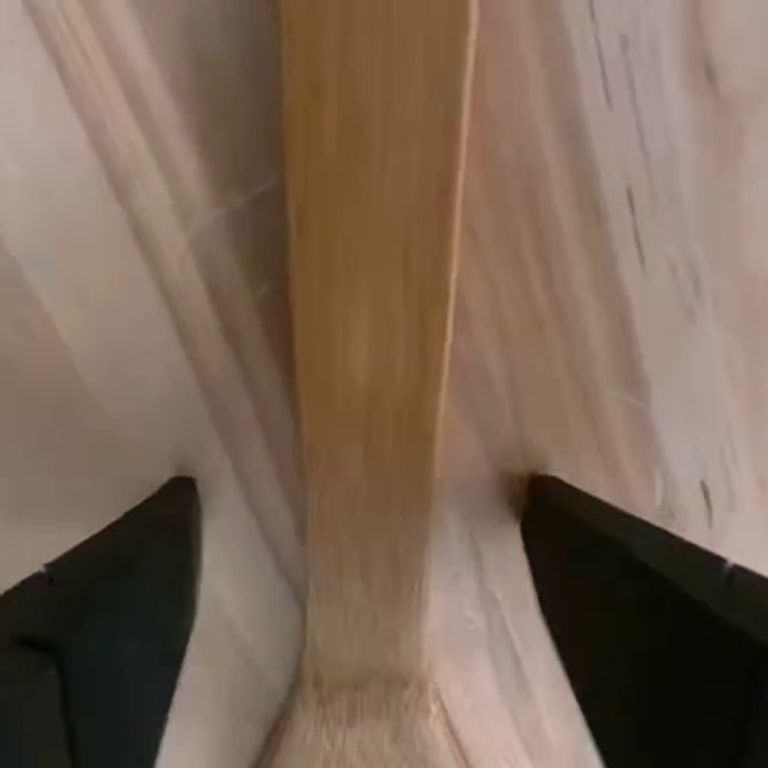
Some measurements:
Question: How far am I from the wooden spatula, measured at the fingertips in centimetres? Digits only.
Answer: 6.5

